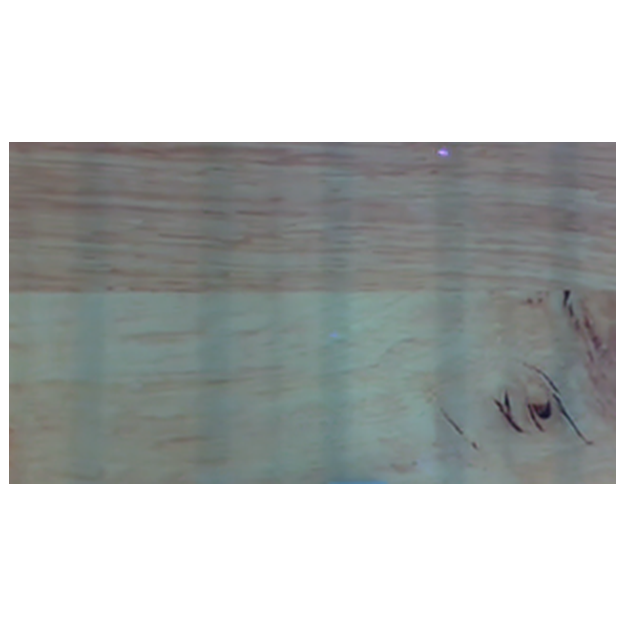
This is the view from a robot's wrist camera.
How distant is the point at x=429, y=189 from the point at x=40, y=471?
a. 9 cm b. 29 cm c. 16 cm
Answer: c.
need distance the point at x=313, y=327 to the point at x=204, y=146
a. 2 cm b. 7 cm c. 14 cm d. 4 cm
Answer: b.
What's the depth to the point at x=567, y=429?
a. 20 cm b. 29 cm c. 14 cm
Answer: b.
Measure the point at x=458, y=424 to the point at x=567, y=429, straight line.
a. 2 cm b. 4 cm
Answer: b.
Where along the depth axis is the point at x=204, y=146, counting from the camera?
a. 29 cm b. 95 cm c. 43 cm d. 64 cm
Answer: a.
